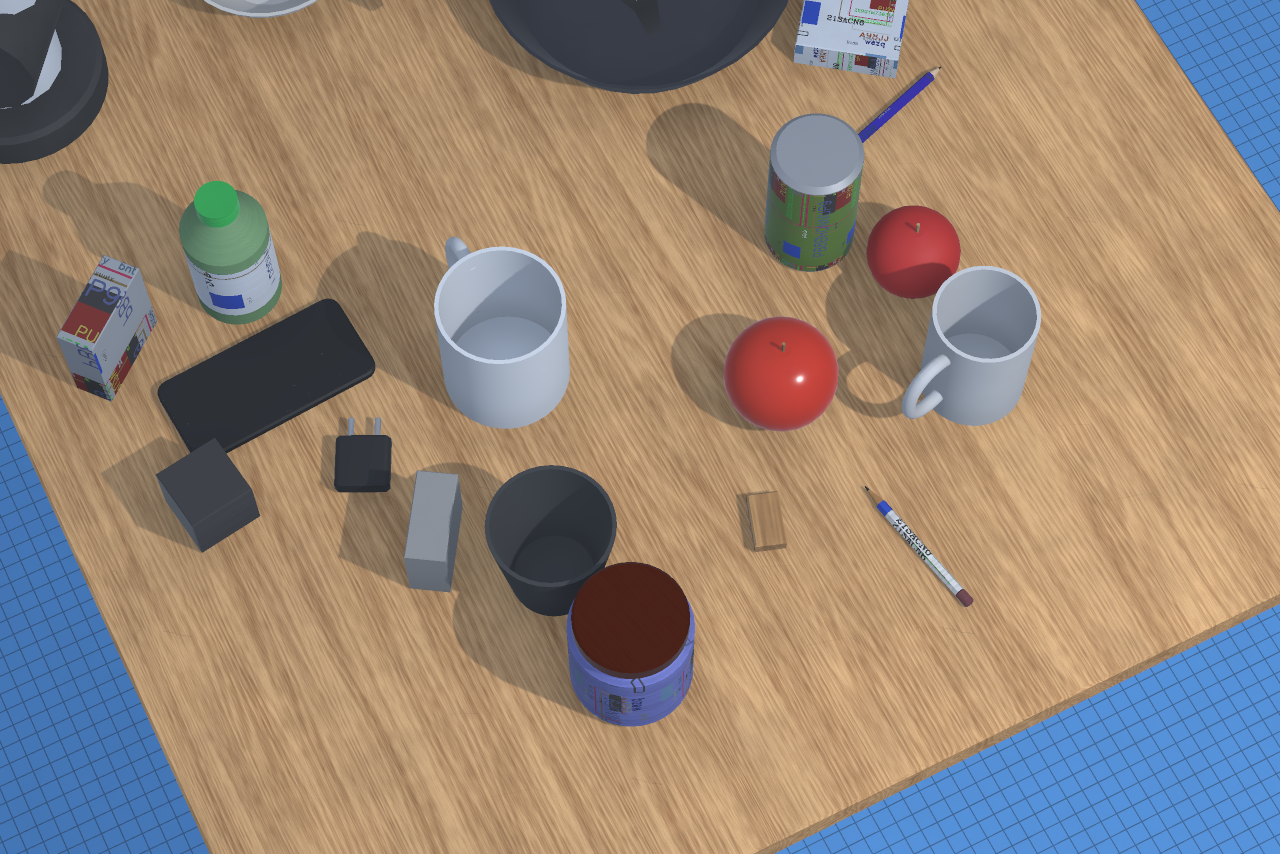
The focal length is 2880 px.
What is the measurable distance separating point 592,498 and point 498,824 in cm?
22.8

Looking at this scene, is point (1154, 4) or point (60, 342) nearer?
point (60, 342)

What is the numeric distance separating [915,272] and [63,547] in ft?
3.379

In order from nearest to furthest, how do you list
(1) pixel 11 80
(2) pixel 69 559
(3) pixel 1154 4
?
(1) pixel 11 80, (2) pixel 69 559, (3) pixel 1154 4

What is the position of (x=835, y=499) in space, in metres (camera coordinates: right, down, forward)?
(0.138, 0.051, 2.037)

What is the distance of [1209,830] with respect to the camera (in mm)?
2614

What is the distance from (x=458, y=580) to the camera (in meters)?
2.012

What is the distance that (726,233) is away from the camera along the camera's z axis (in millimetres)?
2127

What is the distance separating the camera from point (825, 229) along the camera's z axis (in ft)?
6.734

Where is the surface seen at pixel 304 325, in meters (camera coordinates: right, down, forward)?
(-0.243, -0.073, 2.087)

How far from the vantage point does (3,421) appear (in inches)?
109.78

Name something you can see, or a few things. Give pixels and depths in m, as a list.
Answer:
- cup [550, 535]: 2.021 m
- box [107, 328]: 2.008 m

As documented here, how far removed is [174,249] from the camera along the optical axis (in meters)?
2.123

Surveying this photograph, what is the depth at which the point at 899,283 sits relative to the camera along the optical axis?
2.064 meters

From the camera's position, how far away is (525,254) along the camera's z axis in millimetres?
2001

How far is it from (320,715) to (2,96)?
1.671ft

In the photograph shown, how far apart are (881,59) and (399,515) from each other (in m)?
0.504

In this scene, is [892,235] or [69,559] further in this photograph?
[69,559]
